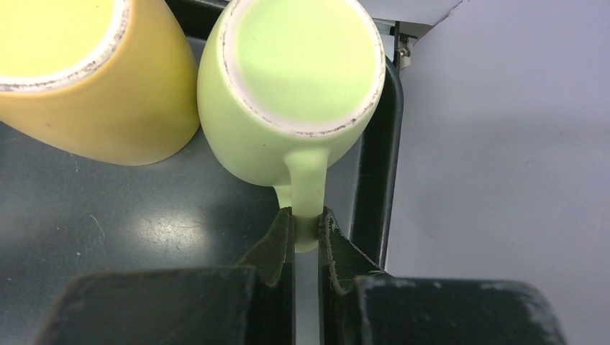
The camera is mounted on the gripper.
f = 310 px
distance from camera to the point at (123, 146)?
around 13.1cm

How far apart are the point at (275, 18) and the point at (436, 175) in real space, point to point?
around 16.3cm

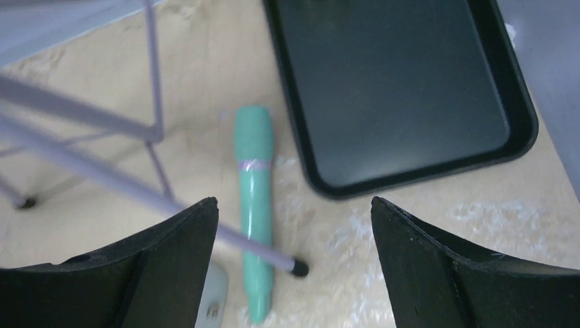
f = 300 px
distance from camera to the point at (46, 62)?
around 41.2cm

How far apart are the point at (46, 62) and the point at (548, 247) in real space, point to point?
around 66.1cm

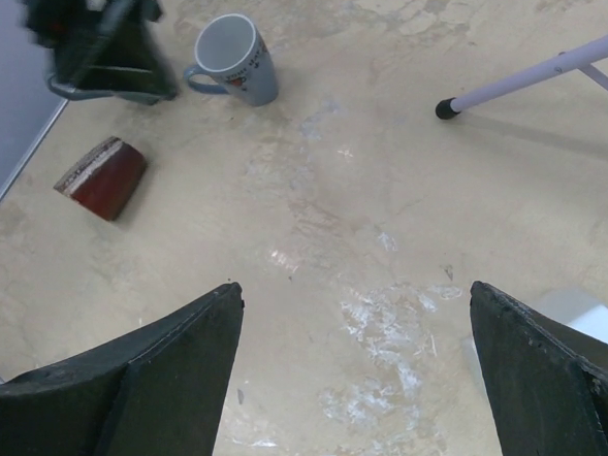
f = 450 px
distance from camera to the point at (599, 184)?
around 38.5cm

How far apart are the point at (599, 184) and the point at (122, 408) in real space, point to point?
around 43.7cm

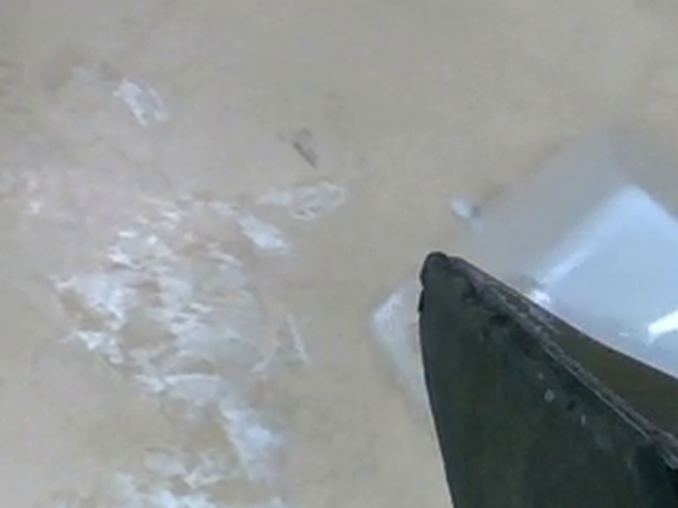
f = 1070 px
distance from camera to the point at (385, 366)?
around 38.8cm

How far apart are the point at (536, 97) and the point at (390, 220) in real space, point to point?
around 6.7cm

